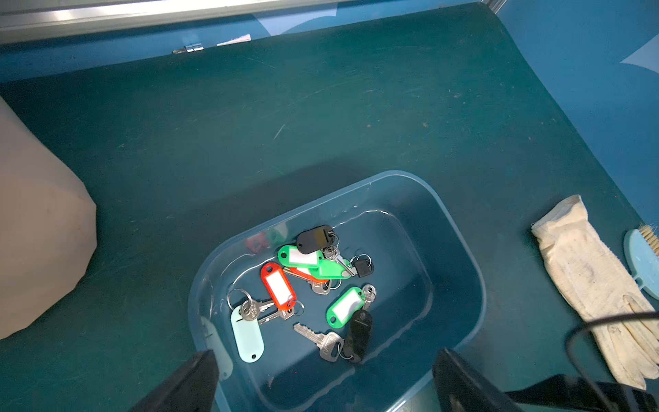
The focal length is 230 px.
Is the black-tag key located at <355, 344> positioned to the left or right of the gripper in this frame? Answer: Right
Check the distance from my fingertips to the red-tagged key located at <280, 289>. Roughly is fine. Answer: 6 in
Along the gripper's forward direction, how far do the fingertips have left to the black-tag key located at <355, 344>? Roughly is fine. Answer: 3 in
